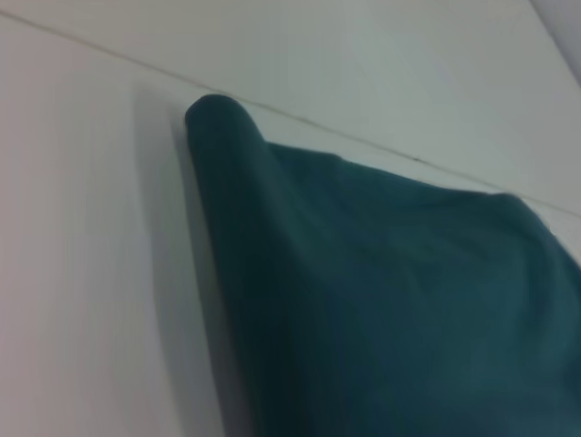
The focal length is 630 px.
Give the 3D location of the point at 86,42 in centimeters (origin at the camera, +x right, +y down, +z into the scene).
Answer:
(-9.5, -8.2, 29.5)

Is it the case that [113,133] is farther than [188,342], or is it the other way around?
[113,133]

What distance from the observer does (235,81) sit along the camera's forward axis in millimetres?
355

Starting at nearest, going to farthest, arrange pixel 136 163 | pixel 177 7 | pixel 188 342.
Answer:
pixel 188 342 → pixel 136 163 → pixel 177 7

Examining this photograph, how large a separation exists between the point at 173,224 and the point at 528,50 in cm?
65.7

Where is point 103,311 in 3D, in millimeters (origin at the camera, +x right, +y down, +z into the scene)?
(-67, 33, 225)

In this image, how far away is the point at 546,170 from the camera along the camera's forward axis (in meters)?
0.601

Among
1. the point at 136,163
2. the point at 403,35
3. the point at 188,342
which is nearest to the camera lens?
the point at 188,342

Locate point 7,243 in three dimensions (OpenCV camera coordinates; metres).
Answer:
(-0.097, 0.009, 0.216)

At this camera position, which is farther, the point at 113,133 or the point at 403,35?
the point at 403,35

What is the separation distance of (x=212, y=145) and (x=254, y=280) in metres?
0.071

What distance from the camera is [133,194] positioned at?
10.37 inches

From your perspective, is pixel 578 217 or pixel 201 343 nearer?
pixel 201 343

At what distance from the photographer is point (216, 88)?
1.115ft

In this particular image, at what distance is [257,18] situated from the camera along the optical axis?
40.8cm

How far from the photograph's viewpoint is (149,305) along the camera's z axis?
23.9 centimetres

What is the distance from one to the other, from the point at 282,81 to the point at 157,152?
0.417 ft

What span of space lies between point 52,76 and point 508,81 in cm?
52.5

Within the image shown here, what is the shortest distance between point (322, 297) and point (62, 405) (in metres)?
0.103

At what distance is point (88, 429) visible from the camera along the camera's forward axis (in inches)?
7.86

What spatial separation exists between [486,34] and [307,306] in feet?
1.847

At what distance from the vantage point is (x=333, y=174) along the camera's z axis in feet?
1.199

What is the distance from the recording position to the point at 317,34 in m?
0.450
